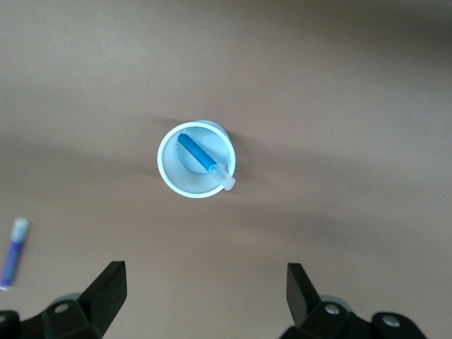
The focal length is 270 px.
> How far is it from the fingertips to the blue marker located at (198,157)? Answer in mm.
Roughly 232mm.
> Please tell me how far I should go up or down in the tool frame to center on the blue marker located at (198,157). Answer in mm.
Up: 53mm.
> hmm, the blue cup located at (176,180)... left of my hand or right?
Left.
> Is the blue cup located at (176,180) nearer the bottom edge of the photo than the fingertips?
No.
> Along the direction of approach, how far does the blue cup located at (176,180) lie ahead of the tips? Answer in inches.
Roughly 7.2in.
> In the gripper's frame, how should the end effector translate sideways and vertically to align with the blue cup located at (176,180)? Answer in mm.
Left: 51mm; up: 27mm.
